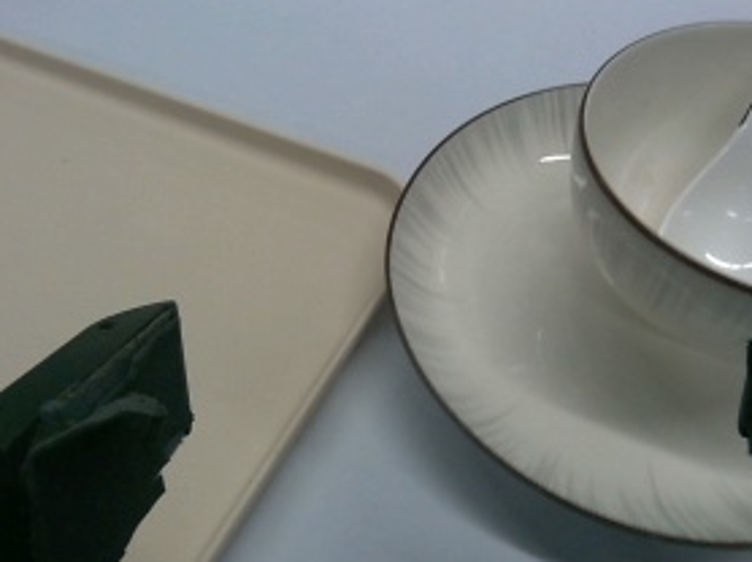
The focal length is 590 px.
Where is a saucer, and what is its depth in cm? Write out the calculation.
Pixel: (593, 403)
Edge pixels: (449, 136), (677, 538)
Size in the image = sqrt((677 - 449)**2 + (538 - 136)**2) = 462 px
Actual size ~ 15.7 cm
Depth = focal length * actual size / size in the image = 590 * 15.7 / 462 = 20.0 cm
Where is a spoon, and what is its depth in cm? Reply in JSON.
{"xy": [731, 222], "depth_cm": 19.3}
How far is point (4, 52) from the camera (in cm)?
32.3
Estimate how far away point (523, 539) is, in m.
0.178
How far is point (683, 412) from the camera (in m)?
0.190
